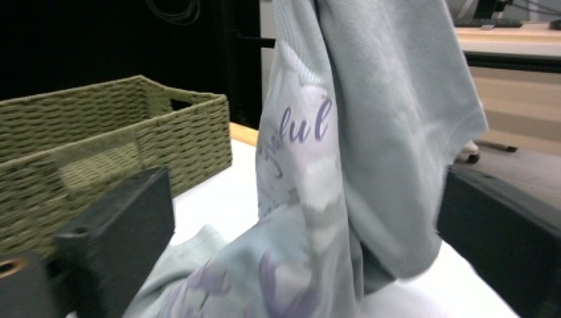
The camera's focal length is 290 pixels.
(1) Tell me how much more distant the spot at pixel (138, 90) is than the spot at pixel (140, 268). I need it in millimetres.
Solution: 500 mm
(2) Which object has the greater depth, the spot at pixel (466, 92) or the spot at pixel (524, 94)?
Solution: The spot at pixel (524, 94)
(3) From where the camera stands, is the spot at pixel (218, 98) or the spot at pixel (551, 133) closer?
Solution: The spot at pixel (218, 98)
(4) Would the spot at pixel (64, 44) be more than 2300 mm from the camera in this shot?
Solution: No
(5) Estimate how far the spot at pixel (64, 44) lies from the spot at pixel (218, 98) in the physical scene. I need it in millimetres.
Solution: 1066 mm
